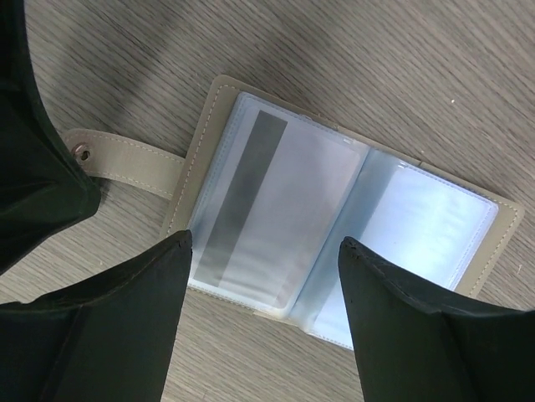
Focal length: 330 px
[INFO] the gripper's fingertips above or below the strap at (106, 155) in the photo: Below
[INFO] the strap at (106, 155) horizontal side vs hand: Left
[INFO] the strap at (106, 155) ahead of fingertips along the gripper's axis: 3.1 cm
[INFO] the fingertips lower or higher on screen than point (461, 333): Higher
